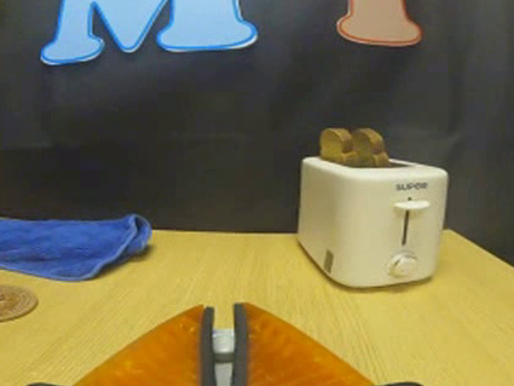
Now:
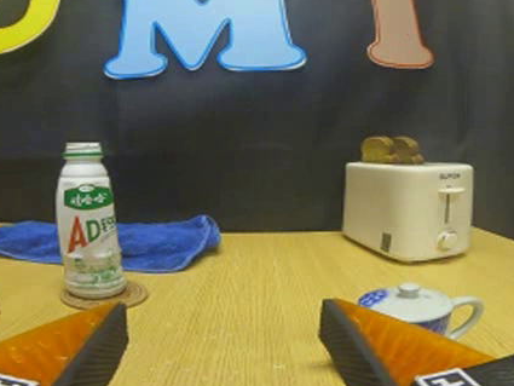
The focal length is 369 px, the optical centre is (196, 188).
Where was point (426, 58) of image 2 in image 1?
[411, 34]
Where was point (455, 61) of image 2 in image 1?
[448, 37]
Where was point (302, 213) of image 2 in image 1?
[258, 212]
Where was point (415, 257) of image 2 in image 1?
[360, 282]
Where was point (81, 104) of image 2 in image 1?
[20, 93]
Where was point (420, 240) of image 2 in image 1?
[368, 262]
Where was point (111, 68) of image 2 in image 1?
[48, 53]
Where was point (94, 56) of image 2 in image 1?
[34, 41]
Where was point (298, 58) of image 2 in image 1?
[247, 35]
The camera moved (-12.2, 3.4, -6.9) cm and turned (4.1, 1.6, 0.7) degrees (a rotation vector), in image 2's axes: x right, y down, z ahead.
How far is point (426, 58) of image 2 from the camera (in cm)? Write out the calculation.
In image 1: (411, 34)
Lens distortion: too large to triangulate
Depth ≈ 62.0 cm
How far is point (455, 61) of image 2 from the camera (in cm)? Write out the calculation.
In image 1: (448, 37)
Lens distortion: too large to triangulate
Depth ≈ 61.4 cm
